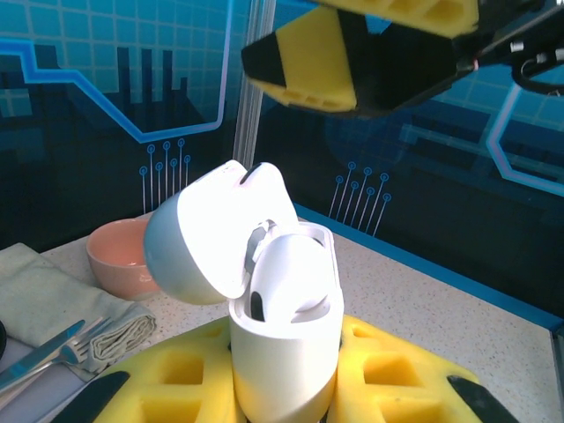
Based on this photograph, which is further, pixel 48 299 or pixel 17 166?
pixel 17 166

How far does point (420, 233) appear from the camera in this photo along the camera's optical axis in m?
0.70

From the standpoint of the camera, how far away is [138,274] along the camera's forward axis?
1.369 feet

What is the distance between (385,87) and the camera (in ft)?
0.60

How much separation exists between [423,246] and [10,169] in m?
0.71

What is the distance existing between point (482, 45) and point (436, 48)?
1.7 centimetres

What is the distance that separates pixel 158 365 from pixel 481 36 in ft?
0.53

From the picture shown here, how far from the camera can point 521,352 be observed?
1.638ft

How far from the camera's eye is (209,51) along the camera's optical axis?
0.66m

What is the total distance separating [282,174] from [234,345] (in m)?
0.78

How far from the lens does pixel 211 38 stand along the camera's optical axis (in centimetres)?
65.4

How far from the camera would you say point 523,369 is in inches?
18.60

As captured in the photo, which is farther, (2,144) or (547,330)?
(547,330)

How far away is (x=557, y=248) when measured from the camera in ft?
1.90

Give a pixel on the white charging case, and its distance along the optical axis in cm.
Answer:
[284, 353], 5.5 cm

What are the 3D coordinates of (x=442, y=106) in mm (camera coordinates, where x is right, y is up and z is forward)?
(286, 187, 606)

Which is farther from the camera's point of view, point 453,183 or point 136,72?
point 453,183

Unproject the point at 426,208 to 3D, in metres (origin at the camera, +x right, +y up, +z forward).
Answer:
(0.285, 0.005, 0.676)

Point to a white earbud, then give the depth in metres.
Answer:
(291, 269), 0.061 metres
